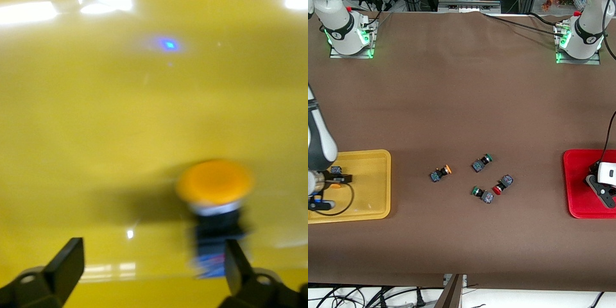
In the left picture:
> how far to the orange-yellow button at (215, 192) from gripper tips in each direction
In meters, please. Number only. Use signs: + is right and down and forward.
(0.036, -0.039, -0.013)
